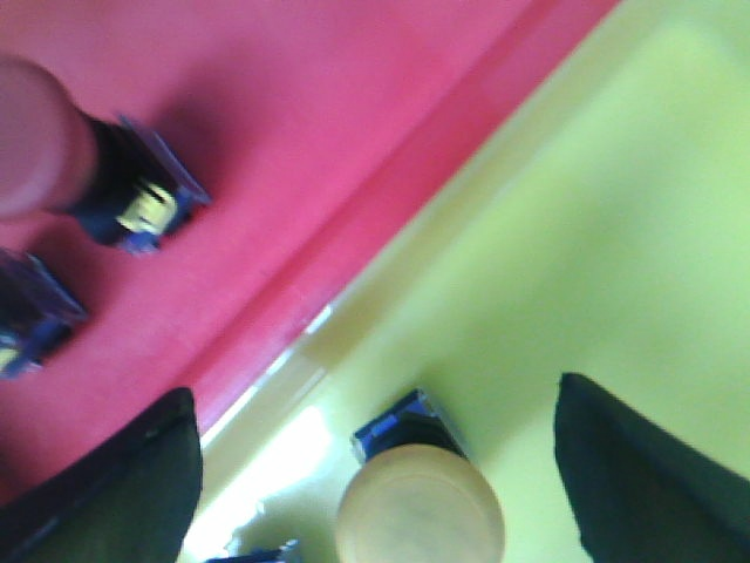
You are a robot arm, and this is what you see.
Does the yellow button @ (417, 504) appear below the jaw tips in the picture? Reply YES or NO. YES.
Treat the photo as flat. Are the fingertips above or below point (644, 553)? Above.
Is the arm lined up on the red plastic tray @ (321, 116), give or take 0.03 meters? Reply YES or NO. NO.
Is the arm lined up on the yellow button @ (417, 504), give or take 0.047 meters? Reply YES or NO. YES.
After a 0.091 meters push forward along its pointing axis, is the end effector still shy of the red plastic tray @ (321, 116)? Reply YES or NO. YES.
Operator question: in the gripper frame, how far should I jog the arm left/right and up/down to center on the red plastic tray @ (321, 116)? 0.022 meters left, 0.049 meters up.
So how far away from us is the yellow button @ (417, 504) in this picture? 0.129 meters.
